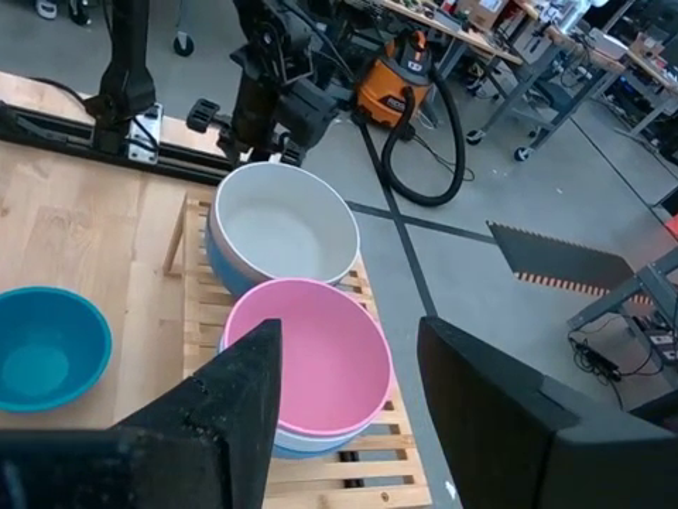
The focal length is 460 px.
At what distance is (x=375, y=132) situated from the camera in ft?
10.51

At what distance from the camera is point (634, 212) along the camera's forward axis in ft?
14.79

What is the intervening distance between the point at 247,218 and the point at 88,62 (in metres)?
2.30

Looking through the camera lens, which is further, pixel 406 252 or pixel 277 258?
pixel 406 252

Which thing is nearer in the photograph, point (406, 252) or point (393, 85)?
point (406, 252)

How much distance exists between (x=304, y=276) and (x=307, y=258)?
0.091 feet

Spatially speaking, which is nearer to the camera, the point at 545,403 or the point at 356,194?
the point at 545,403

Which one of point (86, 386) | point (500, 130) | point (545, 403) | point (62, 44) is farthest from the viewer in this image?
point (500, 130)

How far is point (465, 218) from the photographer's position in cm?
300.0

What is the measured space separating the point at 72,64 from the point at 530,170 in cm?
348.4

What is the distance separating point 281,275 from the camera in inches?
20.78

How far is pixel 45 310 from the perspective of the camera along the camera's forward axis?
0.53 meters

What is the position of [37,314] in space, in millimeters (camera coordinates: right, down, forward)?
(-368, 73, 525)

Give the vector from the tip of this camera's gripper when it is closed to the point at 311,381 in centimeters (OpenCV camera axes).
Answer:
(-2.9, 10.0, 31.8)

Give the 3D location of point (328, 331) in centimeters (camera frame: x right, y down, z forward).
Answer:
(-1.1, 7.4, 44.0)

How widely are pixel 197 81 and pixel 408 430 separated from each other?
101.82 inches

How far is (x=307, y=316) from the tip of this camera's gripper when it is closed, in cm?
33.5

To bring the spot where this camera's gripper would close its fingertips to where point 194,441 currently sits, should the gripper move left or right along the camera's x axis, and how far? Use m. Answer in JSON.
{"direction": "left", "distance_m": 0.018}

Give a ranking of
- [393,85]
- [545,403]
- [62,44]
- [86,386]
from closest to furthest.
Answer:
1. [545,403]
2. [86,386]
3. [62,44]
4. [393,85]

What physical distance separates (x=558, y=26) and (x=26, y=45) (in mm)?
3304

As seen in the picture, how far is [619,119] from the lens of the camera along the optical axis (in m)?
6.67

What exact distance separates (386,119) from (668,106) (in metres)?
5.00

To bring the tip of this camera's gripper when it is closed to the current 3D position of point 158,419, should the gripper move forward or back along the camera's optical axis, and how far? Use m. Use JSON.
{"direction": "back", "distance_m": 0.052}

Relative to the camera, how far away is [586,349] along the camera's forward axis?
2.63 meters

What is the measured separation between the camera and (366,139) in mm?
3082

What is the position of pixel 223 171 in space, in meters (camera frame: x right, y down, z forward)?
(-0.230, -0.164, 0.890)

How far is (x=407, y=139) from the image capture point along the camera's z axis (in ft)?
10.87
